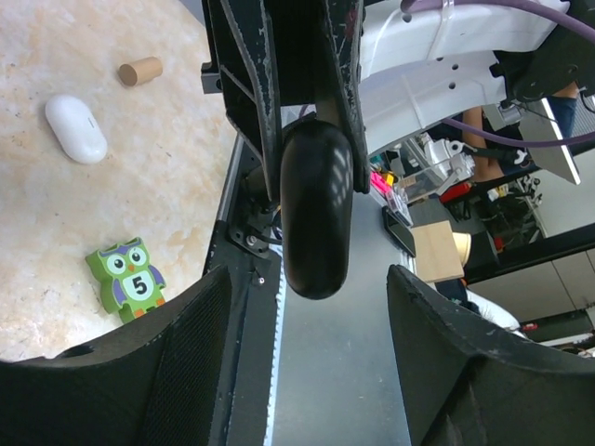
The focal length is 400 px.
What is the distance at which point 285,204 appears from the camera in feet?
0.44

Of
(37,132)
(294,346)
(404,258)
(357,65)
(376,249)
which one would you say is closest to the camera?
(357,65)

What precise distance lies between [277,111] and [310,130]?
0.78 inches

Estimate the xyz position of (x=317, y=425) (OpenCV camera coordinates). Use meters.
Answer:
(0.025, 0.254, 0.503)

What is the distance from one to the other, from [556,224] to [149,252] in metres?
5.22

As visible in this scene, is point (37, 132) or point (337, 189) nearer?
point (337, 189)

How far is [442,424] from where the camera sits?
8.4cm

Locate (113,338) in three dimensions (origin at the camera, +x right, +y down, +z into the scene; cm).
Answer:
(-3.7, 2.4, 8.3)

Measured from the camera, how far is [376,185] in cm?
99.2

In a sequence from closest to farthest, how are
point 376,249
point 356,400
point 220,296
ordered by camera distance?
point 220,296
point 356,400
point 376,249

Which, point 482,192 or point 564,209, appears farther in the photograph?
point 482,192

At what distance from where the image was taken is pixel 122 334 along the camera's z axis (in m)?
0.09

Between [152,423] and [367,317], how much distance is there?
2.200ft

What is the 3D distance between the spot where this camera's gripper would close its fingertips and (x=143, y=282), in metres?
0.26

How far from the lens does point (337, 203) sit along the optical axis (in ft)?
0.43

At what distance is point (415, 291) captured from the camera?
112 mm

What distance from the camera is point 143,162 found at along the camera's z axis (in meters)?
0.44

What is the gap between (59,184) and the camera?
14.10 inches

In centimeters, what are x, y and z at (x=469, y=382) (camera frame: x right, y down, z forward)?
(3.1, 2.8, 7.0)

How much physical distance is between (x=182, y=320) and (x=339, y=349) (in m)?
0.54

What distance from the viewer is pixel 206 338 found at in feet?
0.35

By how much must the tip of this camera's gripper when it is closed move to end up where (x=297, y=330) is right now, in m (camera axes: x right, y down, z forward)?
(-0.004, 0.125, 0.391)

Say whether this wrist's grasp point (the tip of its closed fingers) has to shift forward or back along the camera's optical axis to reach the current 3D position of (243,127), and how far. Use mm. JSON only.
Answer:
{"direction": "forward", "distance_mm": 38}

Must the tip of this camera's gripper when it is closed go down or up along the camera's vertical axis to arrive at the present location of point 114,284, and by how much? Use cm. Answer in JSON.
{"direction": "down", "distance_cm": 3.3}

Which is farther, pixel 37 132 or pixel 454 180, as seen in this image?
pixel 454 180

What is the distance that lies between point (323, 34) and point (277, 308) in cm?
41.9

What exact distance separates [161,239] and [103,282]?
8.5 cm
